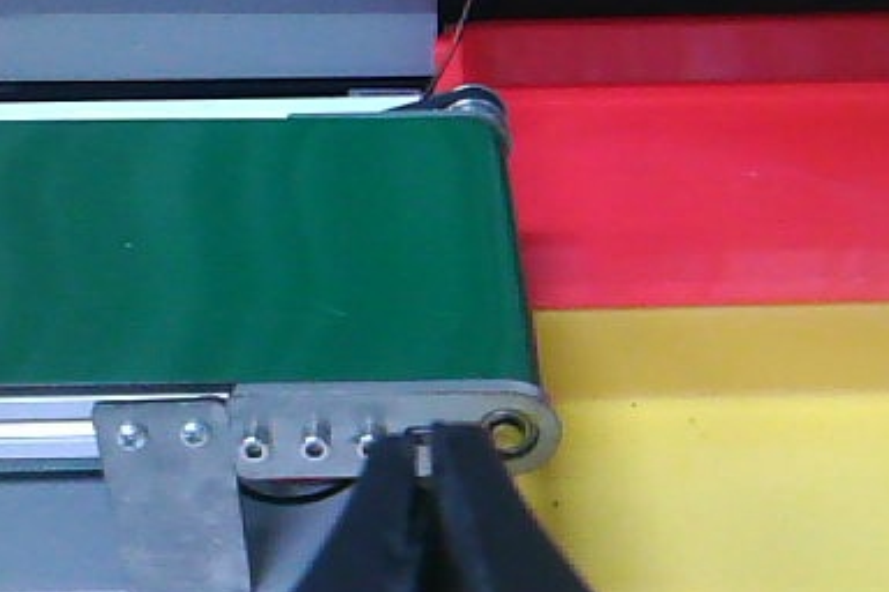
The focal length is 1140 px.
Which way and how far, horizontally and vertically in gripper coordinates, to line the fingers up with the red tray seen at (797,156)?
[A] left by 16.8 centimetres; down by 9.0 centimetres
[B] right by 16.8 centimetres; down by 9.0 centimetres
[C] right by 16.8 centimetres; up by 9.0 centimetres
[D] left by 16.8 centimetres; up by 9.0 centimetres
[B]
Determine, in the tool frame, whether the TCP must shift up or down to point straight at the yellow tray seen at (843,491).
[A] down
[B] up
[A]
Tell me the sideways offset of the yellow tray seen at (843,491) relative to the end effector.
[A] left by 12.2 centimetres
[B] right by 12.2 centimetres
[B]
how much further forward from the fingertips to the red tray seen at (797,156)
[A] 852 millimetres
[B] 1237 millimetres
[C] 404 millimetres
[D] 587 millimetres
[C]
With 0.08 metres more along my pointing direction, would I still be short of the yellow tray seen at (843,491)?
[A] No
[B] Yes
[B]
